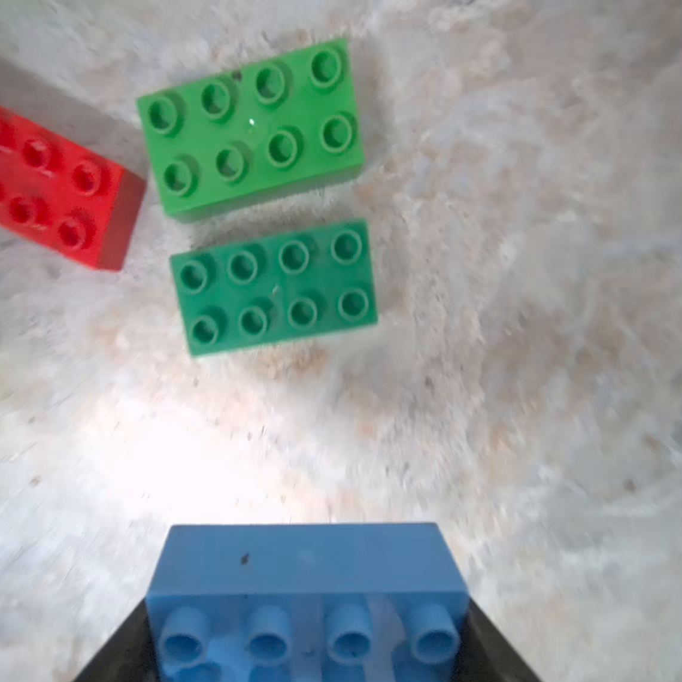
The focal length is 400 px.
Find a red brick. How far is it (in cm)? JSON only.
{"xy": [20, 173], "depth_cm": 13.9}
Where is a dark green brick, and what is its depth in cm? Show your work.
Pixel: (275, 287)
Endpoints: (180, 307), (372, 270)
Size in the image = √((372 − 180)² + (307 − 270)²) = 196 px
True size ≈ 6.8 cm
Depth = focal length × true size ÷ size in the image = 400 × 6.8 ÷ 196 = 13.9 cm
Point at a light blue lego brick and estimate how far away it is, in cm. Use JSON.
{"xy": [302, 616], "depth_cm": 7.8}
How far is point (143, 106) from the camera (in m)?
0.131
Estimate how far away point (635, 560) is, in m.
0.174
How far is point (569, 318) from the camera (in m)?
0.158
